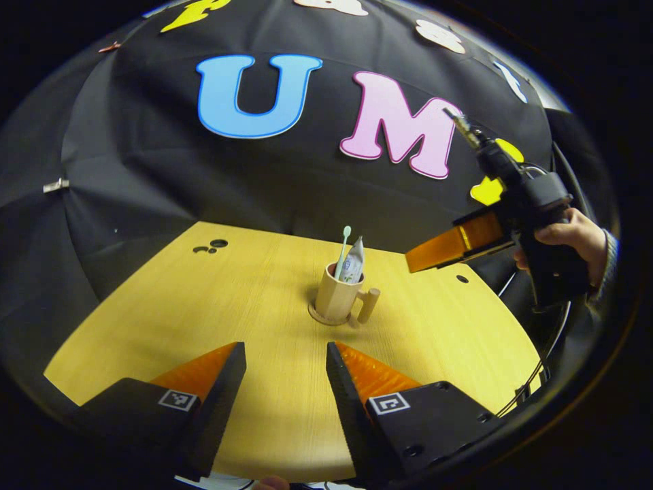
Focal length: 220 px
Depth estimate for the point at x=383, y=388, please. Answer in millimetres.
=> 86 millimetres.
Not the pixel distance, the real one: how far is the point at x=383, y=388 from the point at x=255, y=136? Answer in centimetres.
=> 59.8 centimetres.
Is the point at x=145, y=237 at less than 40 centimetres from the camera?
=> No.
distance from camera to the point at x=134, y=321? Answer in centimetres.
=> 24.6 centimetres.
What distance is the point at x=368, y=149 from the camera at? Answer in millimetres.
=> 533 millimetres.
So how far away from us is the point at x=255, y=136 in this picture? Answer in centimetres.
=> 47.8 centimetres.
